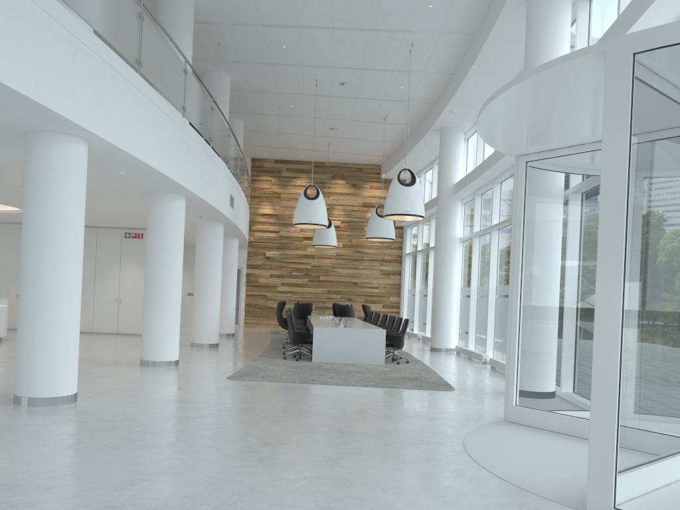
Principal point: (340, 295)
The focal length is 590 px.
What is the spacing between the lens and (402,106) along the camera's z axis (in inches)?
640

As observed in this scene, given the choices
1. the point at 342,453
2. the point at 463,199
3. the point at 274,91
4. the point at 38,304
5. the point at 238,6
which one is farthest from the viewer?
the point at 463,199

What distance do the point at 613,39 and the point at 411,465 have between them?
3504 mm

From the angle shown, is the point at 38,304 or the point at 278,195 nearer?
the point at 38,304

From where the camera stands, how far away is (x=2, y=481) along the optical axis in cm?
407

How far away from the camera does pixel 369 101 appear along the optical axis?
15981 mm

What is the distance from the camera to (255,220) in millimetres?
23247

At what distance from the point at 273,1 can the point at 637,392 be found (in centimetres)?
968

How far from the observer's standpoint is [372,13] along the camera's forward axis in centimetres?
1102

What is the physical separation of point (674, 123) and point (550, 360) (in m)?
3.39

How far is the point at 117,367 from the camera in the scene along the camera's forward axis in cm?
1009

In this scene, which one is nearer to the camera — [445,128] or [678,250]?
[678,250]

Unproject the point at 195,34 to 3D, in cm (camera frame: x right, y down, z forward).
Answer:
(-301, -544, 1227)

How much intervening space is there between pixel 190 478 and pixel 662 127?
3.99 metres

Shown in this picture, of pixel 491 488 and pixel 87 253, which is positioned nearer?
pixel 491 488

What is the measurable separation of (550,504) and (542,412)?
2.57m

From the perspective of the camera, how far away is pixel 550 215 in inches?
260

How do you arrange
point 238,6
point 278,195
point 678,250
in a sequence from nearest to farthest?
point 678,250 → point 238,6 → point 278,195

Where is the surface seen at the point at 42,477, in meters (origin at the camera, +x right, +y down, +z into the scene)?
(-2.11, 1.29, 4.19)

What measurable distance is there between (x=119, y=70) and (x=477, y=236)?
10.4 metres

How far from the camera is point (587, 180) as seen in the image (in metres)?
6.28

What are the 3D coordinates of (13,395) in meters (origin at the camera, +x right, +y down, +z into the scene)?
(-3.99, 1.22, 7.19)

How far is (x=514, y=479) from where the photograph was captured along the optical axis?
15.2 ft
